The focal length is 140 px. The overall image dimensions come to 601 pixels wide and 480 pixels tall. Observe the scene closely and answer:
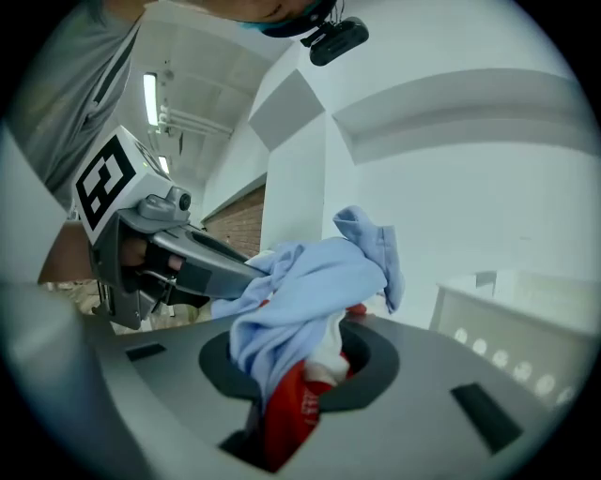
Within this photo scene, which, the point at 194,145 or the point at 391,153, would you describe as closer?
the point at 391,153

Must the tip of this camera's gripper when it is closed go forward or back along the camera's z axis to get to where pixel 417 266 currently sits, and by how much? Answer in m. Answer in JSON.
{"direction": "forward", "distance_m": 0.246}

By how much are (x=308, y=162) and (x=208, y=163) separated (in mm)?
4186

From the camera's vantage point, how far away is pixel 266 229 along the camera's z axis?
67.7cm

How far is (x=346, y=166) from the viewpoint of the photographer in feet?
1.64

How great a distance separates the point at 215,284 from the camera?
95 millimetres

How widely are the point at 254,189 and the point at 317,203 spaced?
96.0 cm

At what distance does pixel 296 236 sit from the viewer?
505 millimetres

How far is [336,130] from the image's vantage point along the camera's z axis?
457 millimetres

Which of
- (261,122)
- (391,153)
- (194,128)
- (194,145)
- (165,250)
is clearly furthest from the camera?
(194,145)

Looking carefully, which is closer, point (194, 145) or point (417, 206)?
point (417, 206)

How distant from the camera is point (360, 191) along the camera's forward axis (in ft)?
1.67

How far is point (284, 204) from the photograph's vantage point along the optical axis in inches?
22.57

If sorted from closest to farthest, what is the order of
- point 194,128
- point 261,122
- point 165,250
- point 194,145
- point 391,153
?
point 165,250, point 391,153, point 261,122, point 194,128, point 194,145

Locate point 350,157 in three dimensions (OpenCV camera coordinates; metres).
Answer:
(0.216, -0.339, 0.518)

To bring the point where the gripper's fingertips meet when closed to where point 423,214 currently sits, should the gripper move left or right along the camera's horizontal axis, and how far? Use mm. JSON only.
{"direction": "right", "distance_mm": 383}

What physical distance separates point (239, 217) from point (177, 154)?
2.99m

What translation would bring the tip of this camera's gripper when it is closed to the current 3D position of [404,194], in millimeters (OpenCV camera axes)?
(350, -198, 280)

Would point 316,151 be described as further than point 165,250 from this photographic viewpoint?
Yes

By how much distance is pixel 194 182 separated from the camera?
3.96m

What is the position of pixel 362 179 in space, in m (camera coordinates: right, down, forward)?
(0.250, -0.231, 0.497)

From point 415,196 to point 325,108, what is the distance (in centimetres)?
44.7

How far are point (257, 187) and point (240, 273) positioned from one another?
4.123 ft

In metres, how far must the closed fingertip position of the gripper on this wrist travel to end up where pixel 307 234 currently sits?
0.36

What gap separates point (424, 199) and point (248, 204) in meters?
1.39

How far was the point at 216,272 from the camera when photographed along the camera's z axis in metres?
0.09

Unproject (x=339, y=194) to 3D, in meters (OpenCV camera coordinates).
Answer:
(0.143, -0.155, 0.468)
